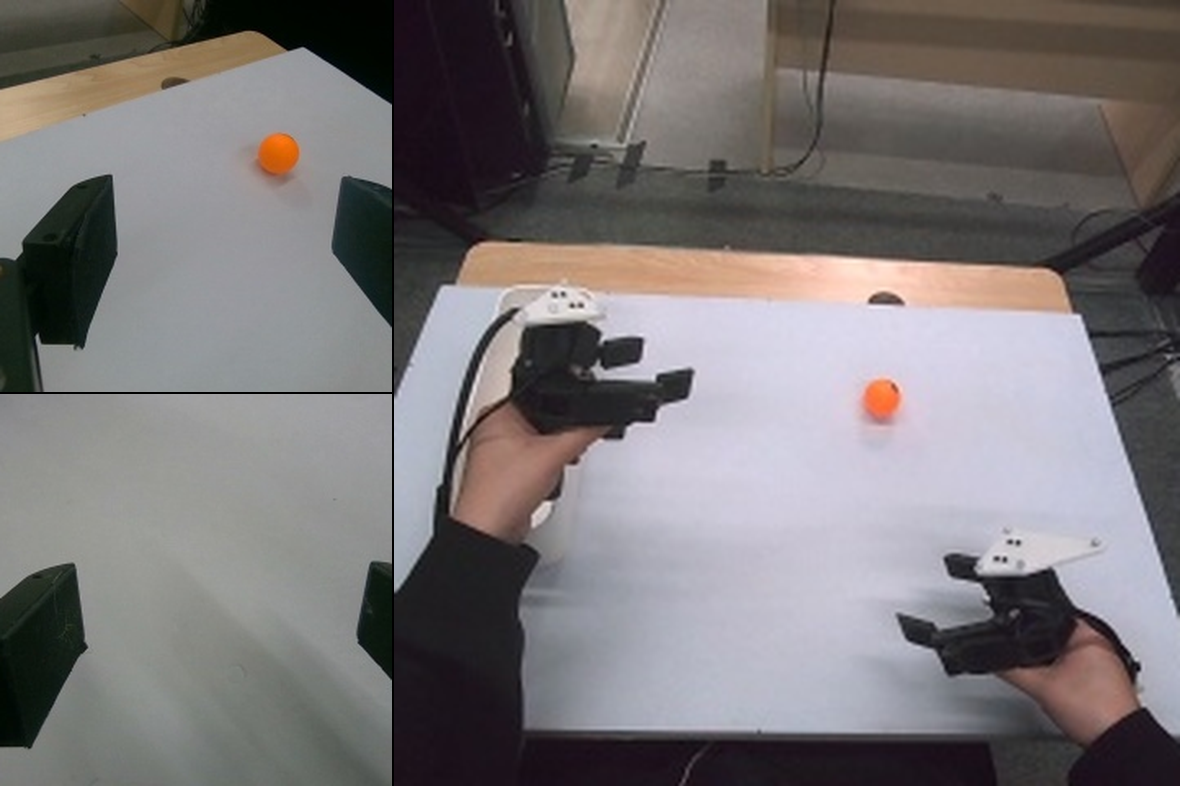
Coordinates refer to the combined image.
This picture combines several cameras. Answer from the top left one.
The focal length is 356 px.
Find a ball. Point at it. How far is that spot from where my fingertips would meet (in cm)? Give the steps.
Where the fingertips would meet: at (220, 202), depth ≈ 11.2 cm
Ball: at (280, 152), depth ≈ 34.4 cm
Ahead = object depth − fingertip depth = 34.4 − 11.2 = 23.2 cm
Right of the fingertips ≈ 7.8 cm
Down from the fingertips ≈ -4.4 cm
Total distance = √(ahead² + right² + down²) = √(23.2² + 7.8² + (-4.4)²) = 24.9 cm
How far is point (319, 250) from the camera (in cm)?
31.5
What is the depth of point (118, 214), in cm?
29.9
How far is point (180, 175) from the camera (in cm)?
34.1
